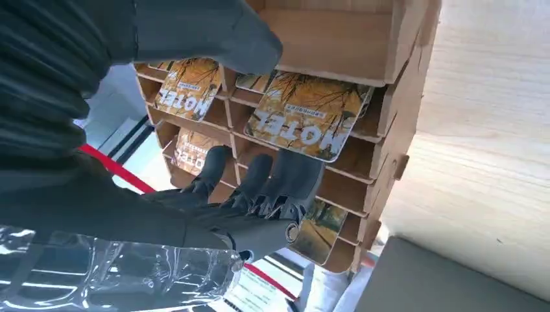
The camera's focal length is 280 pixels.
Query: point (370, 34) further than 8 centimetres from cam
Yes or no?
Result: Yes
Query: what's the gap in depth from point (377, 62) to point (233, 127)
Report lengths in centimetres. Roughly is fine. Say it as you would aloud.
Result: Seven centimetres
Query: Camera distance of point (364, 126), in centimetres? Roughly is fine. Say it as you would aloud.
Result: Fourteen centimetres
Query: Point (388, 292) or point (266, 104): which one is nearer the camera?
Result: Point (266, 104)
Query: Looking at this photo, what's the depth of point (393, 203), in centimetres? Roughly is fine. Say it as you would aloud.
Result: Thirty-seven centimetres
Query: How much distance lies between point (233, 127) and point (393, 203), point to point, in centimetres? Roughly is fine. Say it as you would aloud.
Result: Twenty-seven centimetres
